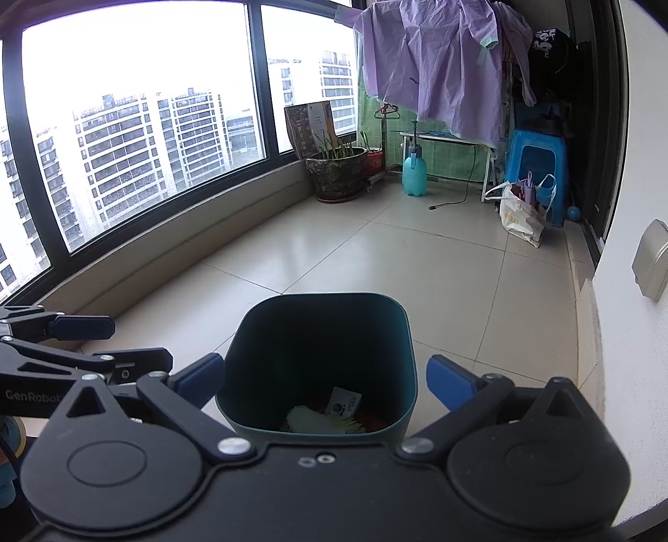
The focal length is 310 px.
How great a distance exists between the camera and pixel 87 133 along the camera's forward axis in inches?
25.92

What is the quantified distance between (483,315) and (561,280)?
34.3 cm

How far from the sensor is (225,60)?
3.161ft

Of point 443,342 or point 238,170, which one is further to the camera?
point 238,170

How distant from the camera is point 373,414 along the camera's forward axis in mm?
492

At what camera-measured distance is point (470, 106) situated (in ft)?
3.284

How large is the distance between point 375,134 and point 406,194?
39.7 cm

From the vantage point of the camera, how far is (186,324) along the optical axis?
80.2 cm

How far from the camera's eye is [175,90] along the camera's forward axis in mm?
861

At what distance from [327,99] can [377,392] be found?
4.960ft

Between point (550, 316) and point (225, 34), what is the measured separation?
4.841 ft

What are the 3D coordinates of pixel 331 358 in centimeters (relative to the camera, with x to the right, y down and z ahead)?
(-0.6, 12.3, 48.7)

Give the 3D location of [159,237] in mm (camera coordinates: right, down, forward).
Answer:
(-581, -143, 926)

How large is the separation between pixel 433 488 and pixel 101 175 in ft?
3.625

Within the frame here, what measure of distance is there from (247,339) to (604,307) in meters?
0.713

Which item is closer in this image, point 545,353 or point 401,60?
point 545,353

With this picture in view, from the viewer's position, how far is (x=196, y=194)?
1052 mm

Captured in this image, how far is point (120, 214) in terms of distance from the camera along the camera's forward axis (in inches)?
33.85

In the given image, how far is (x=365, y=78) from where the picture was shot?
1237mm

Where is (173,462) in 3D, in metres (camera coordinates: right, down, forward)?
(-0.030, 0.034, 0.046)

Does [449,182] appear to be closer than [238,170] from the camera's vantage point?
No

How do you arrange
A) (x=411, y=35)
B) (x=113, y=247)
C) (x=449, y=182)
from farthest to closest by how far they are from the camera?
(x=449, y=182)
(x=411, y=35)
(x=113, y=247)

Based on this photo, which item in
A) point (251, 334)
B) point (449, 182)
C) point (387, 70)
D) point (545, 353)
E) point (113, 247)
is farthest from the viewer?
point (449, 182)
